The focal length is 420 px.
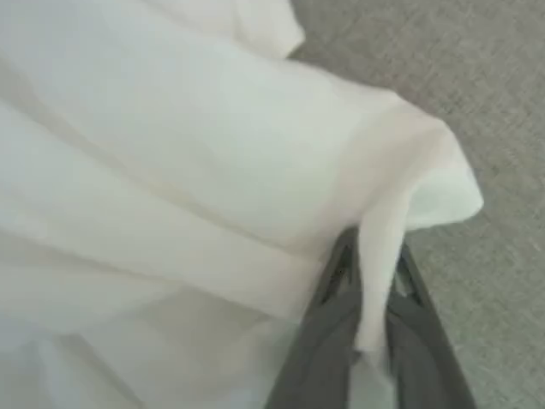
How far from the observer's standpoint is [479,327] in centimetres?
10.3

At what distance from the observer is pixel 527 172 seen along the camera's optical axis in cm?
10.1

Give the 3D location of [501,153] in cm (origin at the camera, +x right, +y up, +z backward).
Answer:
(5.7, 1.3, -9.8)

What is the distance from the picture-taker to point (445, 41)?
9.9 cm

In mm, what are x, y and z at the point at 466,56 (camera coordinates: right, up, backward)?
(48, 37, -99)

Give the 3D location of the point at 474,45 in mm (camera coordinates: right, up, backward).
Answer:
(50, 40, -99)

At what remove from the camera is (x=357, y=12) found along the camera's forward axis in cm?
9.6

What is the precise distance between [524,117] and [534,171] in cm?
1.4

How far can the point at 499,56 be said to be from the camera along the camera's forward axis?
0.325 feet

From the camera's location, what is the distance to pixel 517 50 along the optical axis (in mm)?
99

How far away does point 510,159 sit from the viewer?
0.330 feet

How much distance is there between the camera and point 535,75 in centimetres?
9.9

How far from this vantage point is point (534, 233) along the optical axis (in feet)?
0.33
